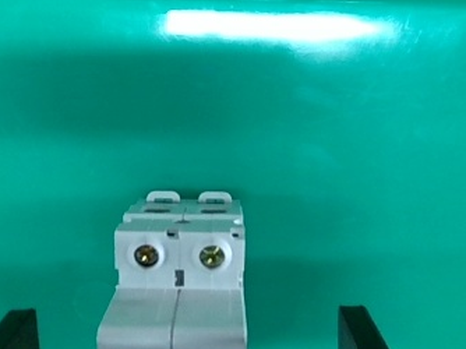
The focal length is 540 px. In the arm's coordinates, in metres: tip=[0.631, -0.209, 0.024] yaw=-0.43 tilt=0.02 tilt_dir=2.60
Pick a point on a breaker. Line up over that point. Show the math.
Breaker: pixel (175, 338)
Going straight down, the gripper lands at: (188, 320)
Gap right in the picture ≈ 0.000 m
Gap up in the picture ≈ 0.013 m (measured in the arm's xy plane; from this camera angle, the point appears below the landing spot)
Picture right, in the arm's axes = (cos(yaw), sin(yaw)) = (cos(-0.43), sin(-0.43)) = (0.909, -0.417)
Picture up, in the arm's axes = (-sin(yaw), cos(yaw)) = (0.417, 0.909)
Move = gap right × picture right + gap up × picture up = 0.000 × (0.909, -0.417) + 0.013 × (0.417, 0.909) = (0.005, 0.012) m
Goal = tip + move = (0.631, -0.209) + (0.005, 0.012) = (0.636, -0.197) m
Distance to move = √(0.005² + 0.012²) = 0.013 m
Lined up before moving (within 0.02 m)? 0.013 < 0.02, so yes
